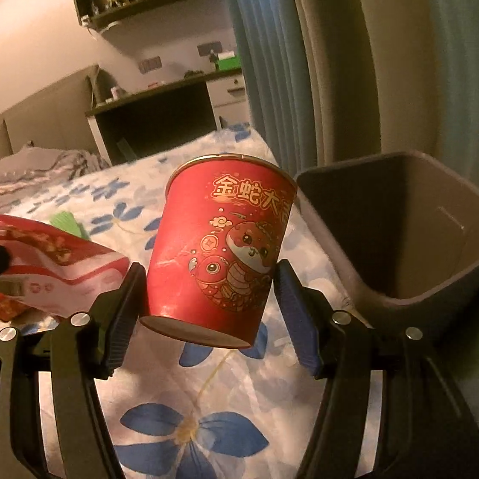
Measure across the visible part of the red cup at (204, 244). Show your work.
Real size ≈ 5.4 cm
Opposite edges: (158, 232), (275, 264)
Apparent size = √((275 − 158)² + (264 − 232)²) = 121 px
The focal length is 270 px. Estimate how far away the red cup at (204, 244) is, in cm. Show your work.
Distance = focal length × real size ÷ apparent size = 270 × 5.4 ÷ 121 = 12.0 cm
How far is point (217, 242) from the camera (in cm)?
10.2
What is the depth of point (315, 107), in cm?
46.4
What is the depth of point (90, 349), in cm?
6.7
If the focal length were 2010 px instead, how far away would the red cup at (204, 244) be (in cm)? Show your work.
Distance = focal length × real size ÷ apparent size = 2010 × 5.4 ÷ 121 = 89.7 cm
